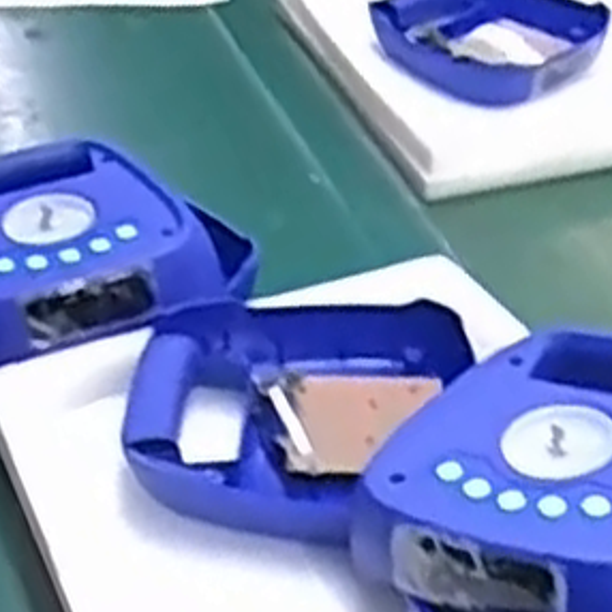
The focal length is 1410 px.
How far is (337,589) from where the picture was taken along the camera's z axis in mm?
658

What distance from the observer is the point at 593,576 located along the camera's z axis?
0.552 meters

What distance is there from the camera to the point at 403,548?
0.595 meters

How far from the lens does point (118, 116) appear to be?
3.497ft

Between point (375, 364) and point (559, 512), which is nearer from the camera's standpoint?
point (559, 512)

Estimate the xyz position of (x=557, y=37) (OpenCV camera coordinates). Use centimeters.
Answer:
(21.4, -22.9, 118.1)

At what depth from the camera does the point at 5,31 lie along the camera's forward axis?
1.230m

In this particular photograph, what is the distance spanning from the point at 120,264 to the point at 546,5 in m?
0.573

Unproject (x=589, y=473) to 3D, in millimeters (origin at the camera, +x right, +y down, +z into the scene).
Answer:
(121, 72, 596)

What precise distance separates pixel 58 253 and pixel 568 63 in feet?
1.671

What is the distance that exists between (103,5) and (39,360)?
2.002 feet

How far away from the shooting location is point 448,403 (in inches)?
25.86

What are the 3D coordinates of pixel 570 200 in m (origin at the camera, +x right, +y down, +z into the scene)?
(0.198, -0.079, 1.040)

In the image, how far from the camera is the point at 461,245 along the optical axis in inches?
39.23

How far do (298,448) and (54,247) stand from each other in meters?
0.189

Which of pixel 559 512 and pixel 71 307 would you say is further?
pixel 71 307

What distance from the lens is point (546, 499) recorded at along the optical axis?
58.4 cm

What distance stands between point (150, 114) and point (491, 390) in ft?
1.632

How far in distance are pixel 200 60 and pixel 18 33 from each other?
0.170m

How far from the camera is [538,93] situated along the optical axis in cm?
110.8
